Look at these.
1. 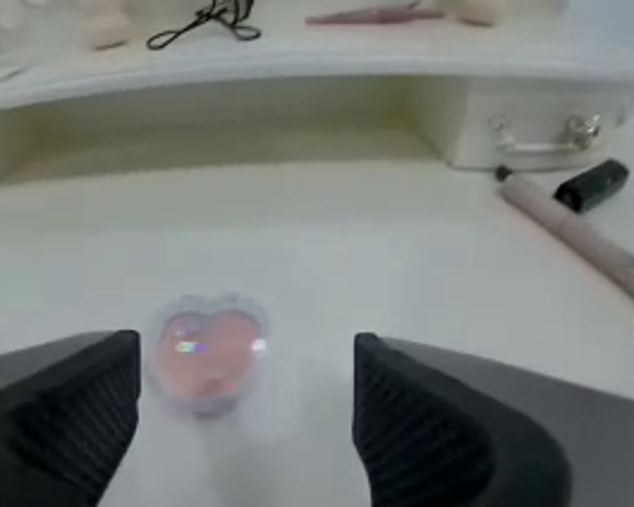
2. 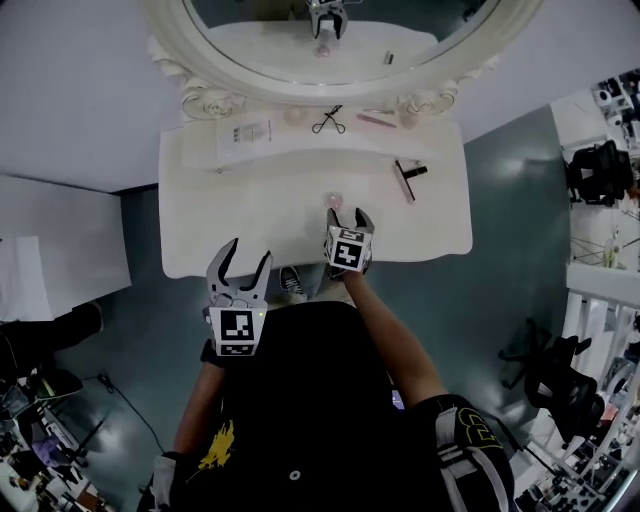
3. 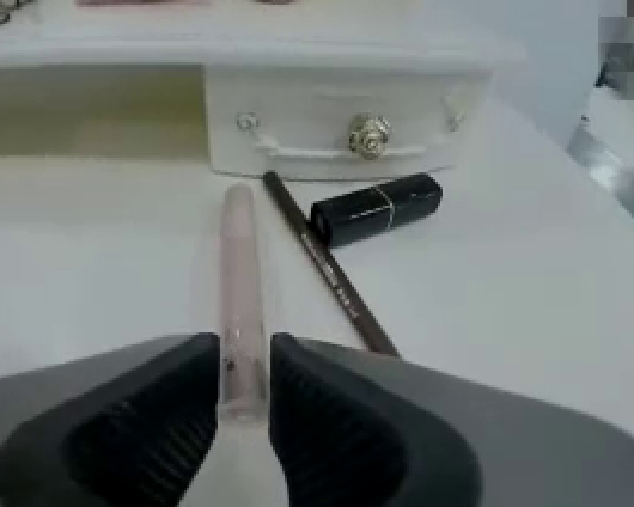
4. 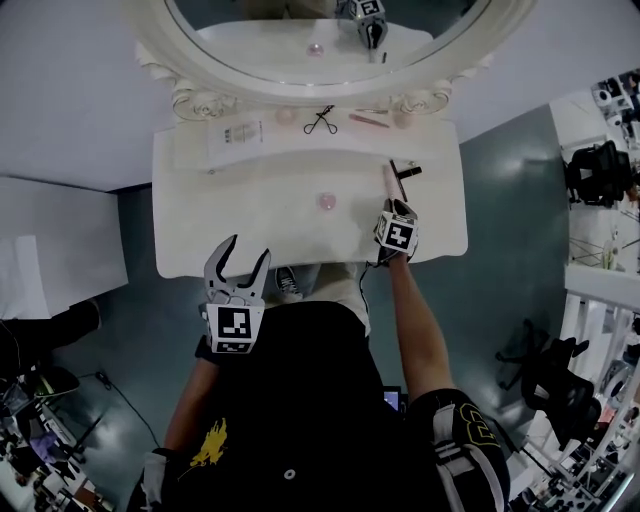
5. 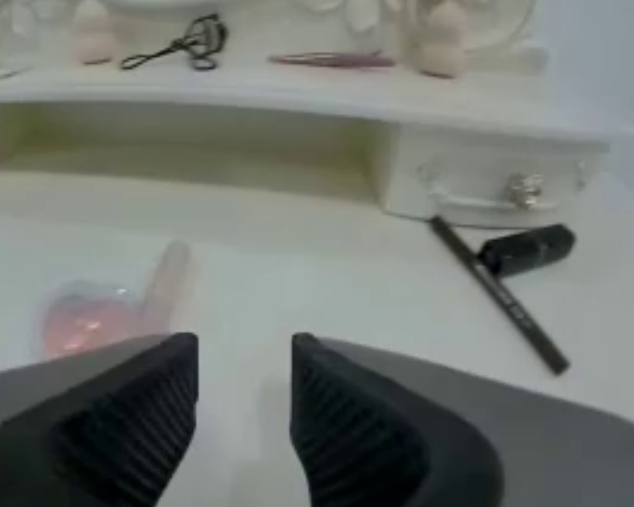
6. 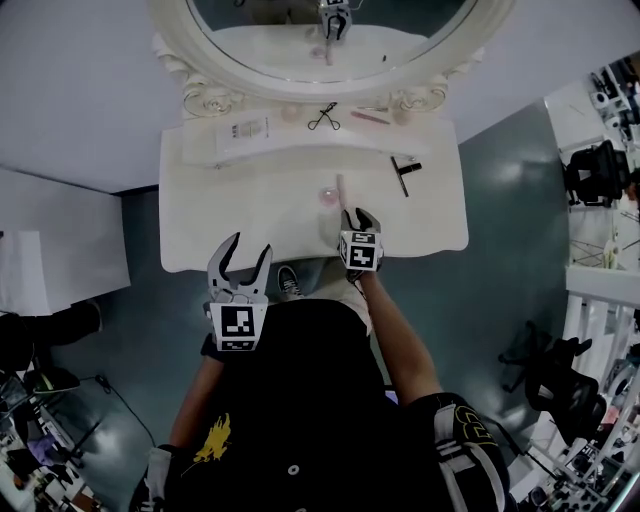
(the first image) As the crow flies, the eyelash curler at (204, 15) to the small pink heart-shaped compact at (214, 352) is nine inches.
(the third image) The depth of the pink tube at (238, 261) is six inches.
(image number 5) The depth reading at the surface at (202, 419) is six inches.
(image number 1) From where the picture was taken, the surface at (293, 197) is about nine inches away.
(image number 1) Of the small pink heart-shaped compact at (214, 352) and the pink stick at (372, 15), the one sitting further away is the pink stick.
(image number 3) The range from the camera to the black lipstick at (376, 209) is seven inches.
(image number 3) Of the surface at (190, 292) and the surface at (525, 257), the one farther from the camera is the surface at (525, 257).
